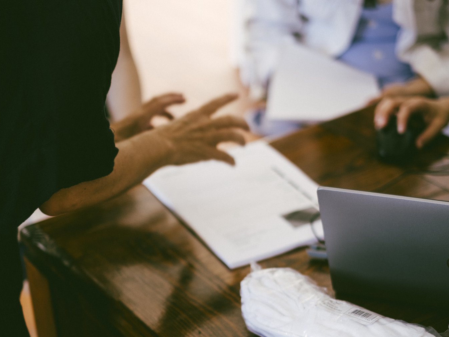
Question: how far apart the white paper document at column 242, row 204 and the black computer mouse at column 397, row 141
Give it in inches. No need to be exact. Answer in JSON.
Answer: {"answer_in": 10}

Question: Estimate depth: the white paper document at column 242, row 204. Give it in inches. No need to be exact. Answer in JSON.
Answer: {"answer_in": 46}

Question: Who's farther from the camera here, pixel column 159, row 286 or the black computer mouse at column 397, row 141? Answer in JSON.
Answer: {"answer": "black computer mouse at column 397, row 141"}

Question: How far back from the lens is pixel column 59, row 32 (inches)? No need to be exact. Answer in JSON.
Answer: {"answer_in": 33}

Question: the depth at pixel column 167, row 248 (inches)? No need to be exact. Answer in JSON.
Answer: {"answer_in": 43}

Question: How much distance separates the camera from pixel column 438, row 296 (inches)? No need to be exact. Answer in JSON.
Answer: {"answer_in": 37}

